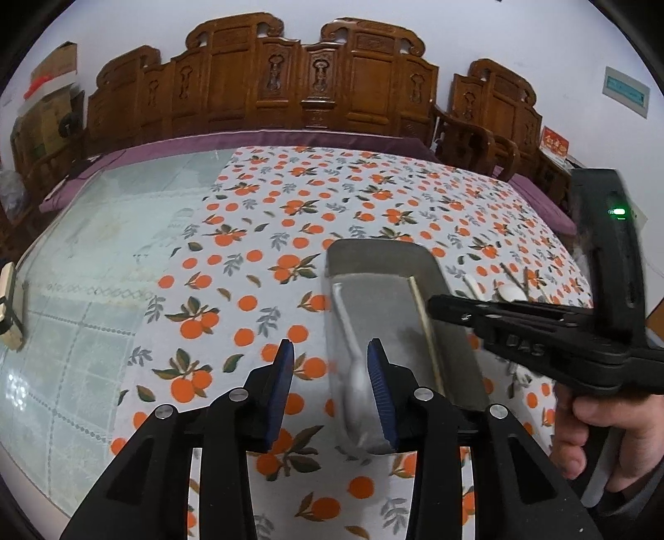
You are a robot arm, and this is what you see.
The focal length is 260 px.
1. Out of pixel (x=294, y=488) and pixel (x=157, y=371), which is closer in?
pixel (x=294, y=488)
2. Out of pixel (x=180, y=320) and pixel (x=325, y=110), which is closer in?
pixel (x=180, y=320)
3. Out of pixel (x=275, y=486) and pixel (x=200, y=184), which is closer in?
pixel (x=275, y=486)
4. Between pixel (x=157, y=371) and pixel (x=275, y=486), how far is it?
155 mm
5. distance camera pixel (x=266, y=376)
93 mm
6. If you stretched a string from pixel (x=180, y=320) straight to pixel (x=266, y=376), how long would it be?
204 mm
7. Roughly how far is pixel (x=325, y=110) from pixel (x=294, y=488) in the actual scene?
1330 mm
